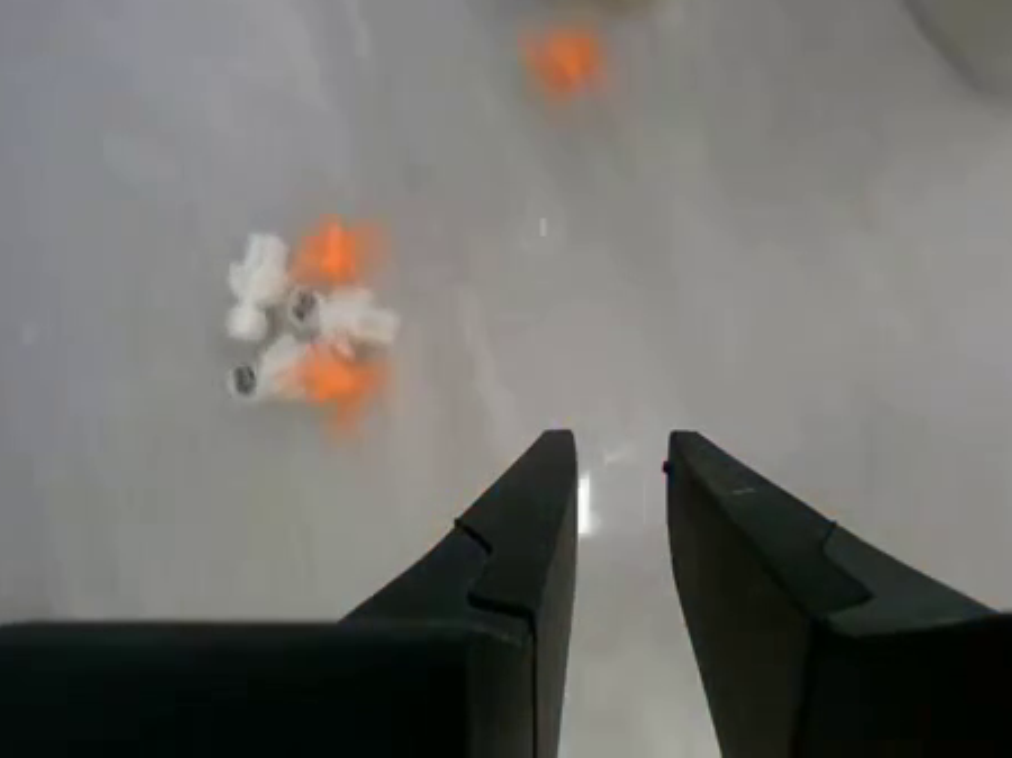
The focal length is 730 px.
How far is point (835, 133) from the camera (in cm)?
21.0
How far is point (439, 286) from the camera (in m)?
0.23
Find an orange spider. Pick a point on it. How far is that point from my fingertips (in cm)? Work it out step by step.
Where the fingertips would meet: pixel (639, 475), depth ≈ 10.9 cm
Orange spider: pixel (338, 248), depth ≈ 23.6 cm
Ahead = object depth - fingertip depth = 23.6 - 10.9 = 12.7 cm
Right of the fingertips ≈ -8.5 cm
Down from the fingertips ≈ -5.2 cm
Straight-line distance = sqrt(ahead^2 + right^2 + down^2) = sqrt(12.7^2 + (-8.5)^2 + (-5.2)^2) = 16.1 cm
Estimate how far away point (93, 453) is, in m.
0.24
